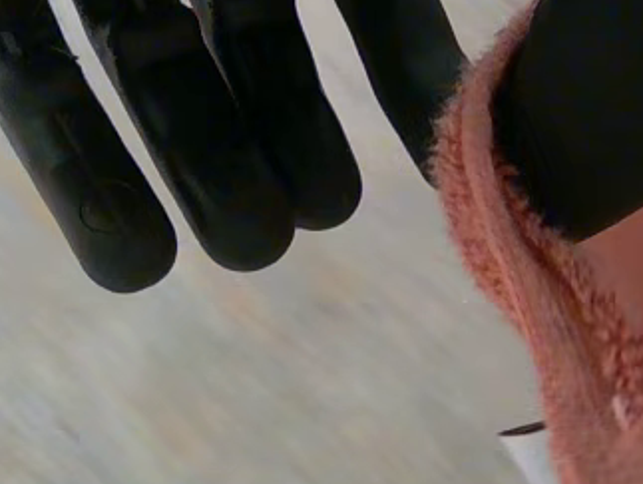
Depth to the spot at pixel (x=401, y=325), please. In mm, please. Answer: Looking through the camera, the spot at pixel (x=401, y=325) is about 532 mm away.
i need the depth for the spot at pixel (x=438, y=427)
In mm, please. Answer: The image puts the spot at pixel (x=438, y=427) at a depth of 519 mm.
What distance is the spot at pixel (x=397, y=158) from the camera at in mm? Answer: In this image, the depth of the spot at pixel (x=397, y=158) is roughly 552 mm.
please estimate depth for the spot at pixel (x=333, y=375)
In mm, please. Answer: The spot at pixel (x=333, y=375) sits 527 mm from the camera.
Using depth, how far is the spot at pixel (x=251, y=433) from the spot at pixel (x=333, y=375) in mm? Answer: The real-world distance between the spot at pixel (x=251, y=433) and the spot at pixel (x=333, y=375) is approximately 67 mm.
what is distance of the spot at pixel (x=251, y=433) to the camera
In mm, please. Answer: The spot at pixel (x=251, y=433) sits 521 mm from the camera.
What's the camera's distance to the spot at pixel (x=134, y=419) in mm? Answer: From the look of it, the spot at pixel (x=134, y=419) is 524 mm from the camera.
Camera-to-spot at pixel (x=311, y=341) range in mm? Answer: The spot at pixel (x=311, y=341) is at a depth of 531 mm.
